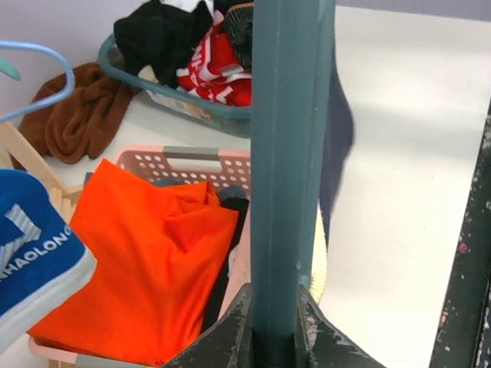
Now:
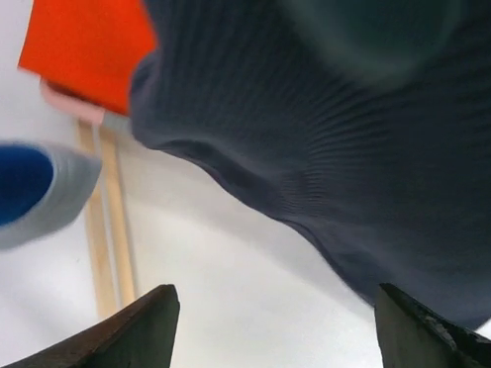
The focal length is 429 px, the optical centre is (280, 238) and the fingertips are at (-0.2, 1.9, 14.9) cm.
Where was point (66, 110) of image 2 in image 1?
[41, 354]
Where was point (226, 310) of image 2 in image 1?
out of view
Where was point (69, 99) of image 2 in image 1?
[47, 348]
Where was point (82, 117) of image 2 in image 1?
[51, 358]
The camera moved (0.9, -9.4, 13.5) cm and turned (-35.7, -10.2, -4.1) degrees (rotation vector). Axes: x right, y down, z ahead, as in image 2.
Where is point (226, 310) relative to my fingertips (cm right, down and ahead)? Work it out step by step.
In image 1: out of view, so can't triangulate
Estimated depth ≈ 39.1 cm
Right of the camera = (x - centre x) × depth / focal length = (226 - 280) × 39.1 / 429 = -4.9 cm
Down from the camera = (y - centre y) × depth / focal length = (310 - 238) × 39.1 / 429 = 6.6 cm
From the fingertips = (right, down, depth) - fingertips = (-4.9, 6.6, 39.1) - (-0.2, 1.9, 14.9) = (-4.7, 4.7, 24.2) cm
Between the fingers? no
